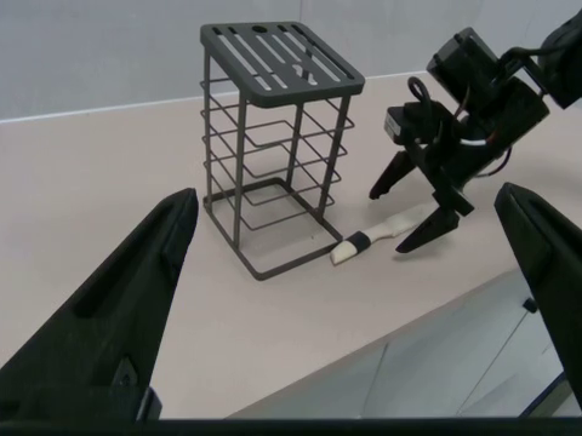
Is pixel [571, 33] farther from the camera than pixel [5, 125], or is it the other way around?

Pixel [5, 125].

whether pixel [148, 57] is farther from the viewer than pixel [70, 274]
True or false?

True.

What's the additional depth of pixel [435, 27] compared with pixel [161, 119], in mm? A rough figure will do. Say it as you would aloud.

Three hundred forty-seven millimetres.

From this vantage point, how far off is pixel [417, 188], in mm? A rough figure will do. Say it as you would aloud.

Six hundred three millimetres.

